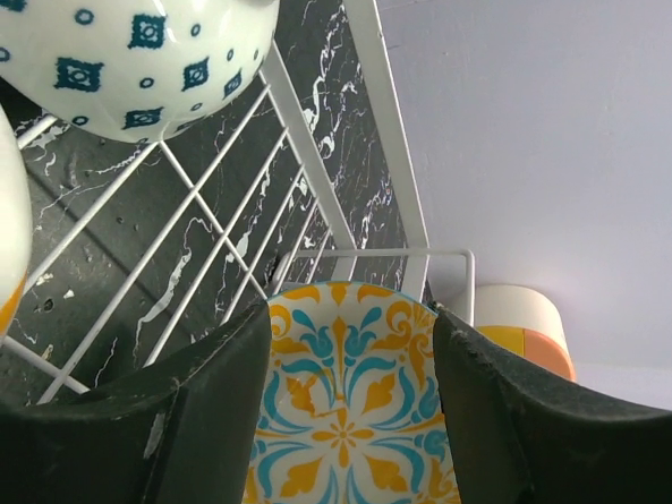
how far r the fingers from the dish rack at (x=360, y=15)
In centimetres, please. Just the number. 14.4
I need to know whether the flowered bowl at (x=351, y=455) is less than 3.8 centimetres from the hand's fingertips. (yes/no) No
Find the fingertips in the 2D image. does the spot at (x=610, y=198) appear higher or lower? Higher
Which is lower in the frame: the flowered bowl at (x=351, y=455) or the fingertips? The flowered bowl at (x=351, y=455)
